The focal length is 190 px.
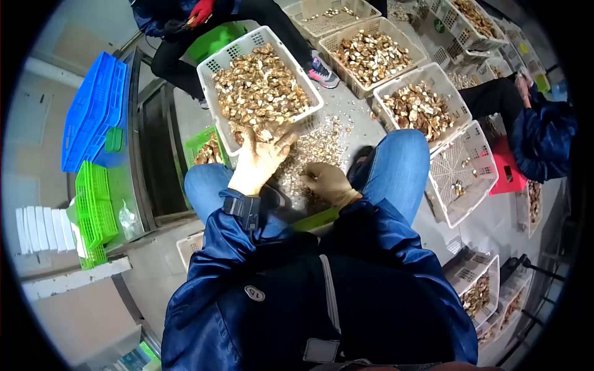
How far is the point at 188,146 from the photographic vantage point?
2.905 ft

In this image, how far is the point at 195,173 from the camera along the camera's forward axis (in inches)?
17.33

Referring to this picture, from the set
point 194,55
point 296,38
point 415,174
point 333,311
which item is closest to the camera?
point 333,311

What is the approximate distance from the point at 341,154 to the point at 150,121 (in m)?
1.16

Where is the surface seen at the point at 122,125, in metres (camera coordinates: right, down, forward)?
(-0.656, -0.209, 0.497)

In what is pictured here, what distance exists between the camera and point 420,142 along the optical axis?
1.105 feet

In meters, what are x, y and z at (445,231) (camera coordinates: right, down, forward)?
(0.780, 0.269, 0.707)

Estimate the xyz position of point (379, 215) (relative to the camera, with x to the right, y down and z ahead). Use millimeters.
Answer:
(177, 75, 353)

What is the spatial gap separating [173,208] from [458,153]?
1665 mm

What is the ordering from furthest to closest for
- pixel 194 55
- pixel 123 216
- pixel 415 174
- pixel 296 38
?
pixel 194 55 → pixel 296 38 → pixel 123 216 → pixel 415 174

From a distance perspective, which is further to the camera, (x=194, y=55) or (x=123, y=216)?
(x=194, y=55)

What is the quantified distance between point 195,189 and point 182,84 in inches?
26.11

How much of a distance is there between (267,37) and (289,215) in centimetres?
80.3

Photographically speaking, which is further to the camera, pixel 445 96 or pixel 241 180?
pixel 445 96

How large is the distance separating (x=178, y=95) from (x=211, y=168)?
0.92m

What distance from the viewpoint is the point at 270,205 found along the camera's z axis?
0.73m

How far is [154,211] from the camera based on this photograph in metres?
0.88

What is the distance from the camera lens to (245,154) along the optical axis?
0.38 metres

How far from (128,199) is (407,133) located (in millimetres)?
866

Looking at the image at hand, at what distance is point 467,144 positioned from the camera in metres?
0.70

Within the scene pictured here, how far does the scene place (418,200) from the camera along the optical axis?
352 mm

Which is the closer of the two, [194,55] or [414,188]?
[414,188]

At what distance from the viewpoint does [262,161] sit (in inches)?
15.67
